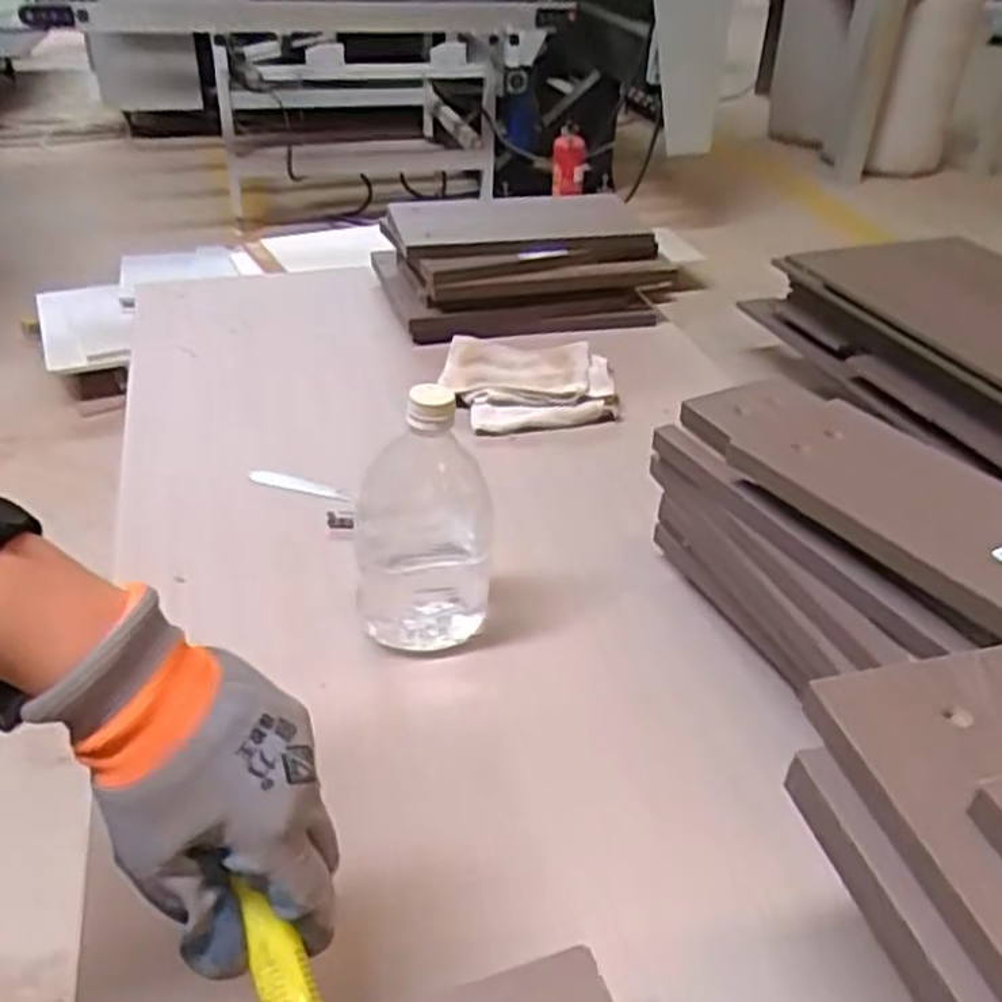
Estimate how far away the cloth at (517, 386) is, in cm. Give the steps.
Edge pixels: (438, 381), (616, 390)
Actual size ≈ 19.3 cm
Size in pixels = sqrt((616 - 438)^2 + (390 - 381)^2) = 178 px
Focal length ≈ 920 px
Depth = focal length * actual size / size in pixels = 920 * 19.3 / 178 = 99.8 cm
